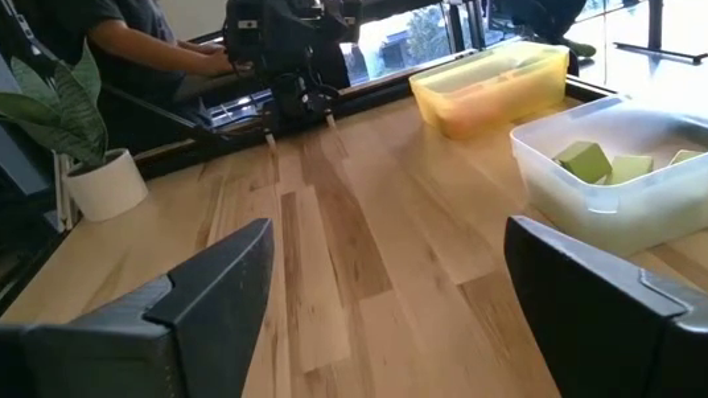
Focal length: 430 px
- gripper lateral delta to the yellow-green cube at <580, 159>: right: 0.187 m
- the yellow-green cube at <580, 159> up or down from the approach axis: down
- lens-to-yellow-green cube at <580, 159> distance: 0.369 m
